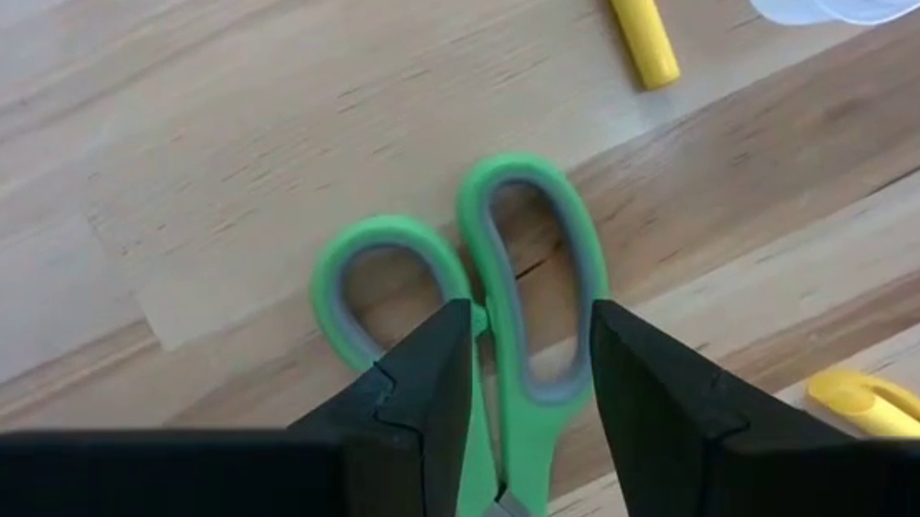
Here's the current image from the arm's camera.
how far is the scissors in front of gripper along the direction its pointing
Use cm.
approx. 1.7 centimetres
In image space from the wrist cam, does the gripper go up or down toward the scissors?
down
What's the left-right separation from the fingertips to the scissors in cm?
left 0.6 centimetres
